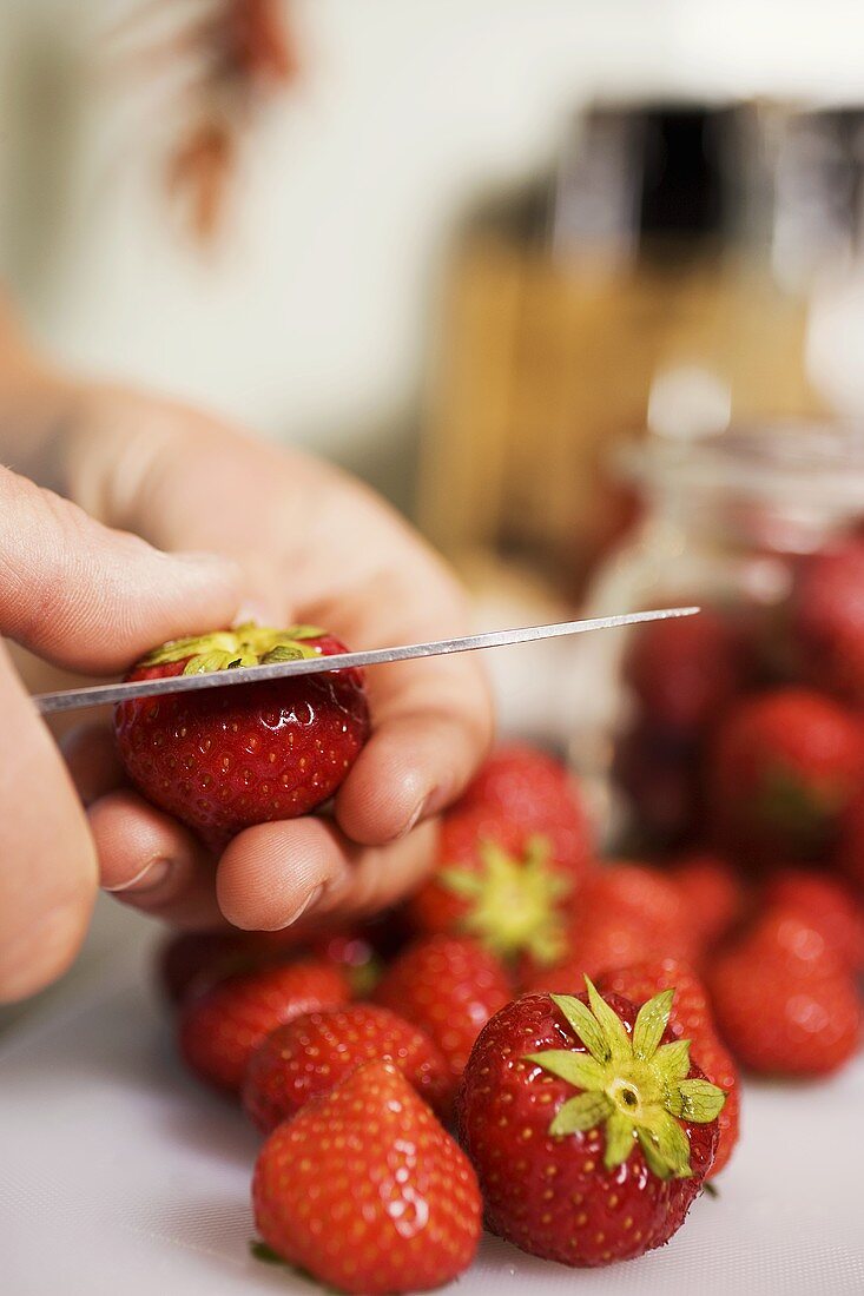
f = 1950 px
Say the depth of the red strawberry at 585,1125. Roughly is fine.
26 cm.
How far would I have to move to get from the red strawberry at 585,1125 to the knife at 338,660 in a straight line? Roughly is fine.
7 cm.
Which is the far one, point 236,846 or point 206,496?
Point 206,496.
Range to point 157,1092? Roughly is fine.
33 cm.
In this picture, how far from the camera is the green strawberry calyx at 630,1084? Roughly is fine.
26 cm.
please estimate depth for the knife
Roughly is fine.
27 cm.
